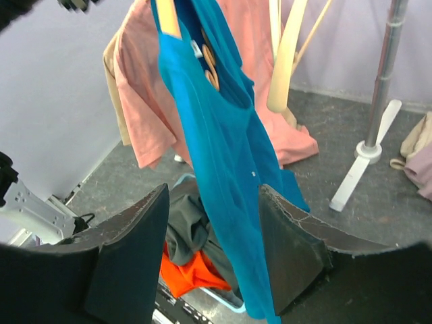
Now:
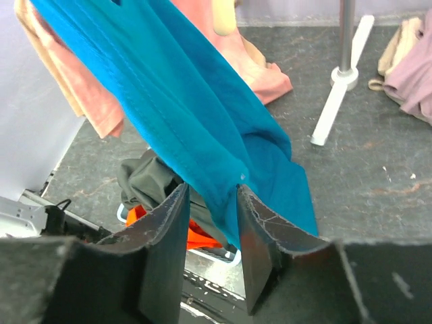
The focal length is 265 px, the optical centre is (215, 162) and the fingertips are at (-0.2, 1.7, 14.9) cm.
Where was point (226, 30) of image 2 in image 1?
[278, 110]
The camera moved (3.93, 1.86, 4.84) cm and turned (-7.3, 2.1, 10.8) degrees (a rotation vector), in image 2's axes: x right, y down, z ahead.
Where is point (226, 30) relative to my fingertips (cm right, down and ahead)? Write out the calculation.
Match in image 1: (278, 110)
Lens distortion: small
Corrected for the turn = (278, 110) rotated by (7.3, -2.1, -10.8) degrees = (256, 64)
Disparity in y = 64 - 30 = 34 px
Pixels from centre = 64 - 162 = -98 px
Depth = (focal length · move down - pixels from centre · move ahead) / disparity = (265 · 1.86 - (-98) · 4.84) / 34 = (492.9 - (-474.32)) / 34 = 967.22 / 34 = 28.4 cm
Right of the camera ≈ 1.1 cm
Down from the camera ≈ -14.3 cm
From the fingertips = (right, down, depth) - fingertips = (1.1, -14.3, 28.4) - (-0.2, 1.7, 14.9) = (1.3, -16.0, 13.5) cm
Between the fingers? no
